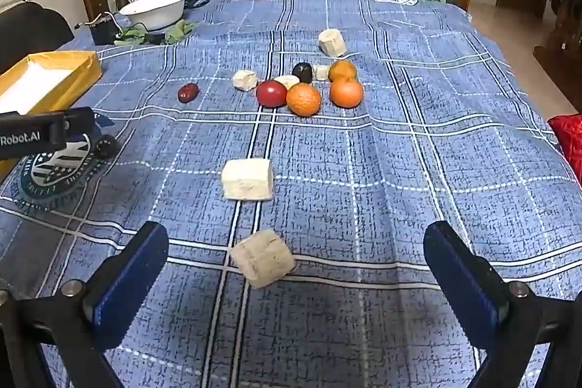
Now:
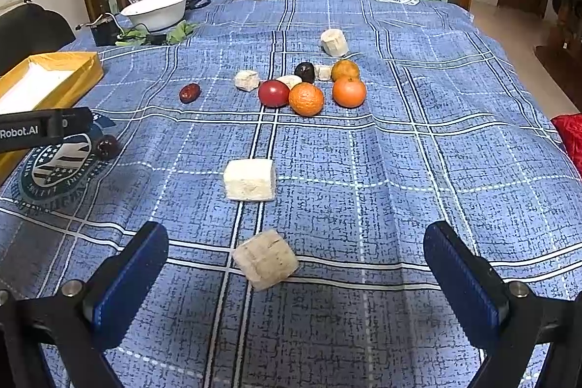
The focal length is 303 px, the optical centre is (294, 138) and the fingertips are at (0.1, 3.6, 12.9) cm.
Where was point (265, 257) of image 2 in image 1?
[262, 255]
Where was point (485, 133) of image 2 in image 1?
[481, 134]
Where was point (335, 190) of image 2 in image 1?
[331, 189]
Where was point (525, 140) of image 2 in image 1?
[521, 141]
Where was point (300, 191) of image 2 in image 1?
[297, 191]
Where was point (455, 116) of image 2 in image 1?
[452, 117]
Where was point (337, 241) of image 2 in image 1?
[333, 240]
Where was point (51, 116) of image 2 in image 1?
[53, 122]
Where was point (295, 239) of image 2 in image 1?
[292, 238]
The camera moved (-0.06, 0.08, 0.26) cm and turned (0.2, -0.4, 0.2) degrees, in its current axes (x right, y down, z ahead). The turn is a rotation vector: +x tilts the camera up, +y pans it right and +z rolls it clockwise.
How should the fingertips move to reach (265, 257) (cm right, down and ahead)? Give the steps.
Same point in image 1: (262, 255)
Lens distortion: small
With the camera's turn undone = (262, 255) rotated by (-0.2, 0.4, -0.2) degrees = (265, 256)
Parallax in y = 256 − 257 = -1 px, too small to triangulate
Estimated depth ≈ 15.7 cm
Right of the camera ≈ -1.6 cm
Down from the camera ≈ 6.5 cm
From the fingertips = (right, down, depth) − fingertips = (-1.6, 6.5, 15.7) − (0.1, 3.6, 12.9) = (-1.7, 2.9, 2.8) cm
If I closed now, would that point be between the fingertips? no
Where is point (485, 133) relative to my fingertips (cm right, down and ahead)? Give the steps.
Same point in image 1: (481, 134)
Lens distortion: too large to triangulate
Estimated depth ≈ 24.8 cm
Right of the camera ≈ 18.2 cm
Down from the camera ≈ -0.5 cm
From the fingertips = (right, down, depth) − fingertips = (18.2, -0.5, 24.8) − (0.1, 3.6, 12.9) = (18.1, -4.1, 11.9) cm
If I closed now, would that point be between the fingertips? no
